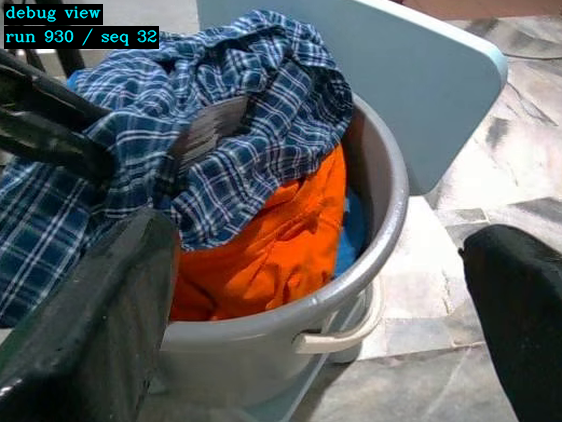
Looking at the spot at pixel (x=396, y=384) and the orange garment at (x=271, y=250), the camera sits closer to the orange garment at (x=271, y=250).
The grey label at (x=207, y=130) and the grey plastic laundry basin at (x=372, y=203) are 187 millimeters apart.
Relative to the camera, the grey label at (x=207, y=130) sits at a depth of 321 millimeters.
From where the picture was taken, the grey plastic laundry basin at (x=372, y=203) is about 428 millimeters away.
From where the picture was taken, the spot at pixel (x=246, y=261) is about 329 millimeters away.
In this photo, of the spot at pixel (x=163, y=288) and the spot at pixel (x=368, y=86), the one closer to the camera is the spot at pixel (x=163, y=288).
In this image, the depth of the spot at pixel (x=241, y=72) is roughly 348 millimeters.
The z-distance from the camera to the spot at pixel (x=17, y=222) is 287 millimeters.
